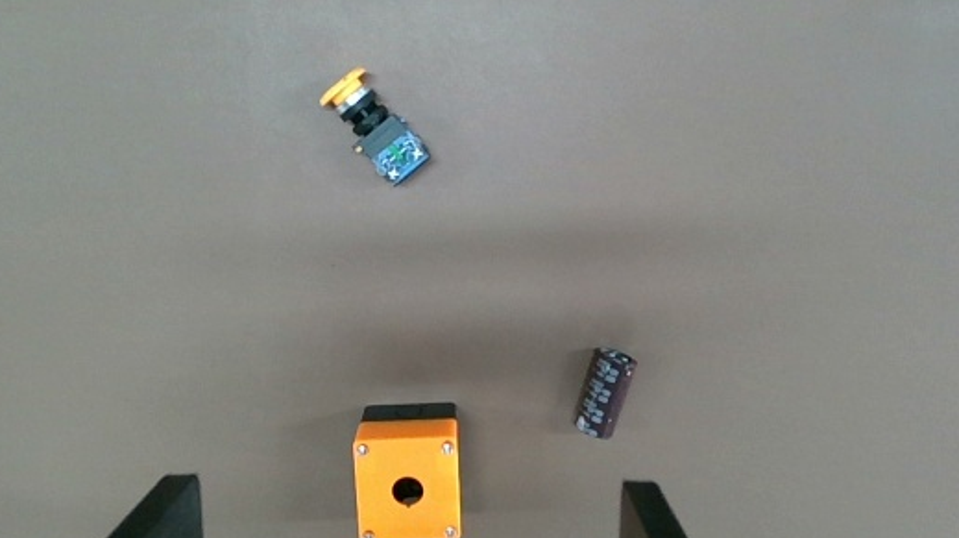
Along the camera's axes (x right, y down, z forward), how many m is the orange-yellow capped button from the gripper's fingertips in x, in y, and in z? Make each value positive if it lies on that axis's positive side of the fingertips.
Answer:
(-0.052, -0.134, 0.325)
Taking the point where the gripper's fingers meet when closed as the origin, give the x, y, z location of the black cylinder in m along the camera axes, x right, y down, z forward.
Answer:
(0.115, 0.053, 0.362)
